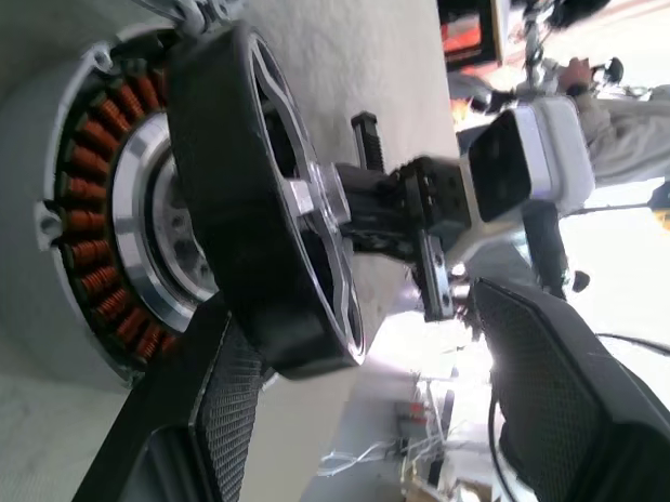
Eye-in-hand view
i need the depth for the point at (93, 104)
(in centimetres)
10.1 cm.
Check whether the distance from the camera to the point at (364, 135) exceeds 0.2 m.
Yes.
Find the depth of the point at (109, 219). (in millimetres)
103 mm.
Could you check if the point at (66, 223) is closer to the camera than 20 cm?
Yes.
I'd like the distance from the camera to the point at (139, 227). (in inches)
4.3 in.
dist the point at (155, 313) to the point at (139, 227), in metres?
0.023 m.
